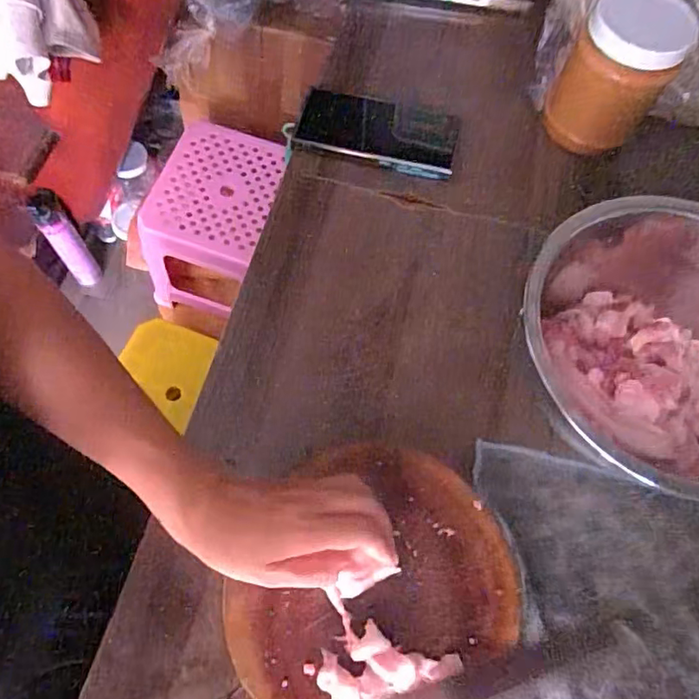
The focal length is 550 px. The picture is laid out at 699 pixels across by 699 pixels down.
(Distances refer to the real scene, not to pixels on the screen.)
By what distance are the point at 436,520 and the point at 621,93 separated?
0.436 m

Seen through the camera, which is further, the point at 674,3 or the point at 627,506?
the point at 674,3

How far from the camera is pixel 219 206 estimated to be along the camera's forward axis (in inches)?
34.91

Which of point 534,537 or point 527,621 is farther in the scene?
point 534,537

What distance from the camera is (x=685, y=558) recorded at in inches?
16.98

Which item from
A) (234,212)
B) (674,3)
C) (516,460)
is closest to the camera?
(516,460)

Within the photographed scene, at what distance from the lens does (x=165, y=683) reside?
373mm

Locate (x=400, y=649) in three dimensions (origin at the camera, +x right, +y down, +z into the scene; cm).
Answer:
(3.3, 19.4, 35.7)

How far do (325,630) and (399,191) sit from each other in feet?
1.305

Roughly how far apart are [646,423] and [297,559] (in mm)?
264

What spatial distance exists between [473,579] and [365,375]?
17.8cm

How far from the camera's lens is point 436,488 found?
1.346 feet

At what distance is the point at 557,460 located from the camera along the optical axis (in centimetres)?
45.4

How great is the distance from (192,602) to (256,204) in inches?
25.63

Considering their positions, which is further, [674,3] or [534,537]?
[674,3]

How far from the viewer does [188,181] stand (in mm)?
900

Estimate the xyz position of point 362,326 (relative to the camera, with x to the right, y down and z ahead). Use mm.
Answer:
(11, -20, 491)

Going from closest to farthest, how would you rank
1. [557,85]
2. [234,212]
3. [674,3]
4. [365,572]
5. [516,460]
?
[365,572], [516,460], [674,3], [557,85], [234,212]

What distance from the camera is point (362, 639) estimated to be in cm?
35.8

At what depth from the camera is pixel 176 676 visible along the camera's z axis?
376 millimetres

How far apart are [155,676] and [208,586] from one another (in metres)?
0.065

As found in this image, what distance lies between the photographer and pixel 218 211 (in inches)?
34.86

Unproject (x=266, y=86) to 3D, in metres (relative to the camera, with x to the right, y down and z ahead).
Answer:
(-0.145, -0.458, 0.959)
